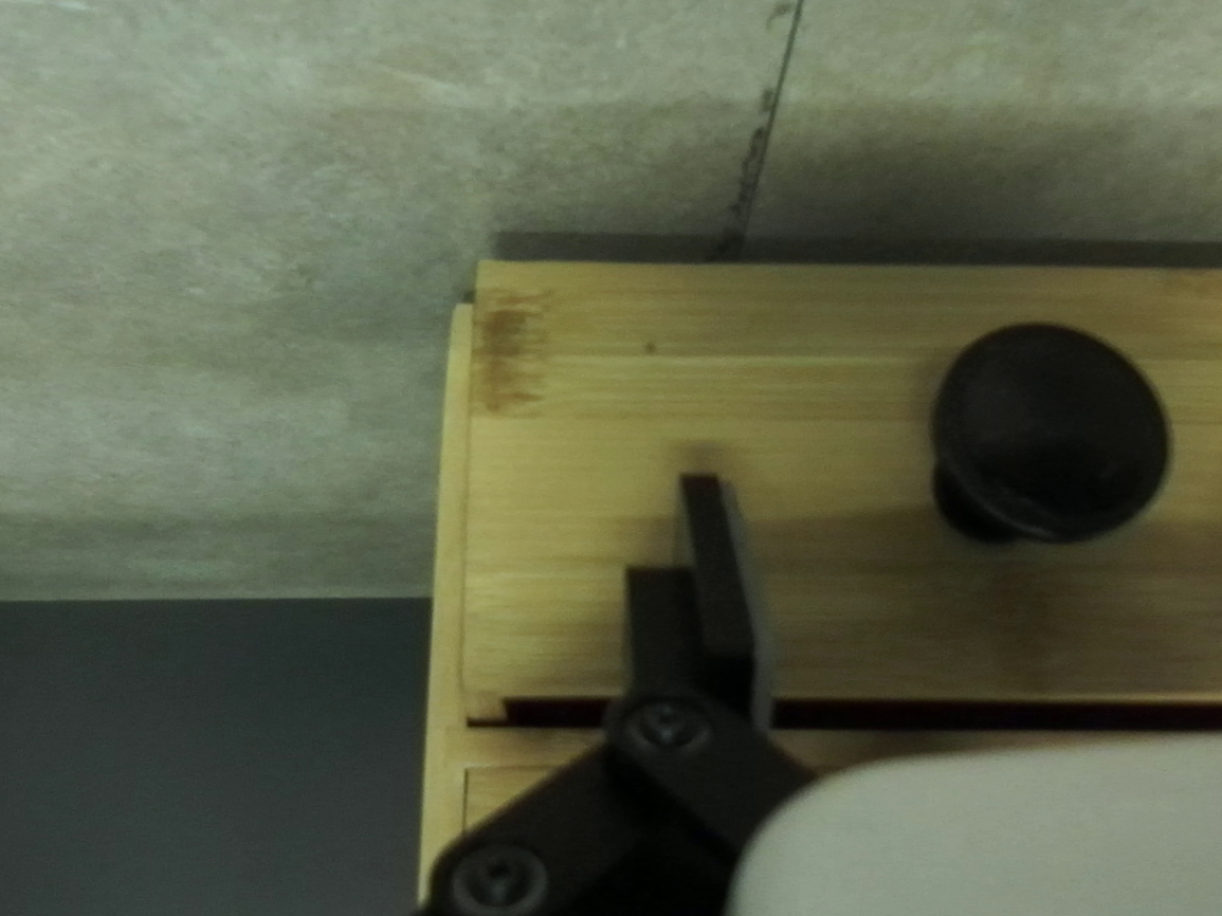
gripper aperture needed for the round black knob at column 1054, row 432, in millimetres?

32mm.

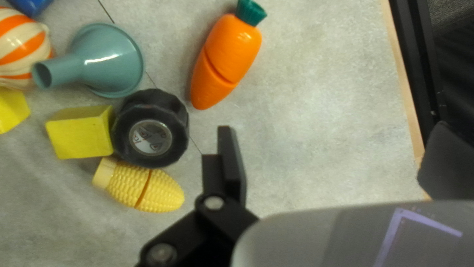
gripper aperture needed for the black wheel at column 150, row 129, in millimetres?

53mm.

